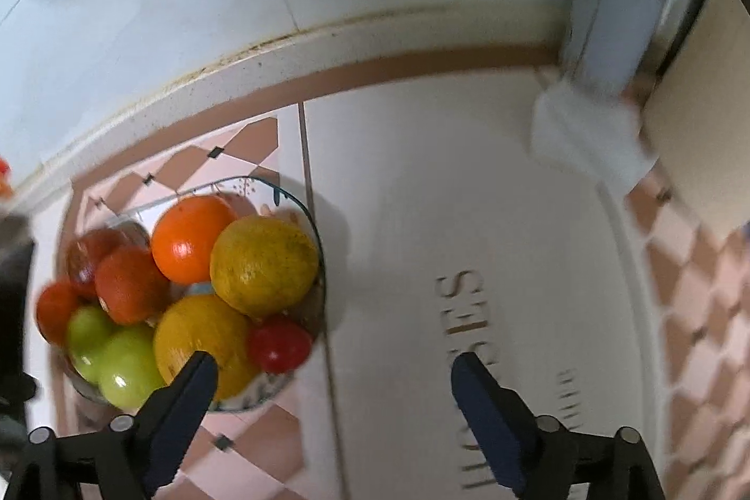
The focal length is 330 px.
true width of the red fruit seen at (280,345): 31 millimeters.
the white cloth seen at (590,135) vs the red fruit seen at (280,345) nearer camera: The red fruit.
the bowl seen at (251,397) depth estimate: 179 millimeters.
